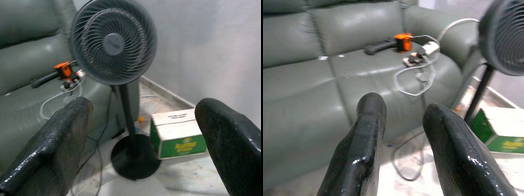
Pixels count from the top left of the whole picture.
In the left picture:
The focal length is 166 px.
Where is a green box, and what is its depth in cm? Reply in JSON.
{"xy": [177, 138], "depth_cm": 83.0}
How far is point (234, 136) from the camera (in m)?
0.07
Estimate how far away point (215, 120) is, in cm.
7.9
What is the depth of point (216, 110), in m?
0.08
